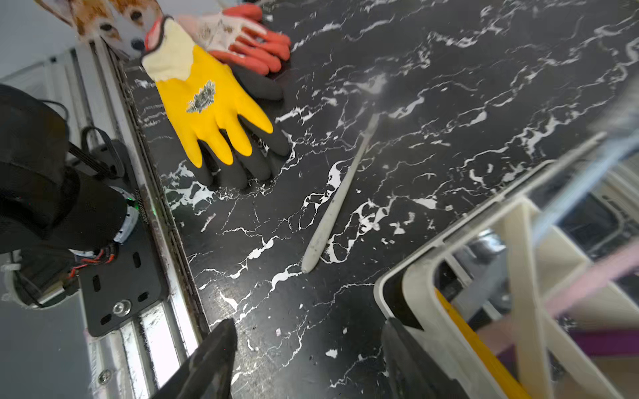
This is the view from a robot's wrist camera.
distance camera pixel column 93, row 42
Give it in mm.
Maybe 353 mm.
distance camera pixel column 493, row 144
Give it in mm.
Maybe 256 mm.
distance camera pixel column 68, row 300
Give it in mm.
Maybe 209 mm.
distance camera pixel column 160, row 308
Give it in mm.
Maybe 210 mm.
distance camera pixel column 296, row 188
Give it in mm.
Maybe 247 mm.
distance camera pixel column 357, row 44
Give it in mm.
Maybe 325 mm.
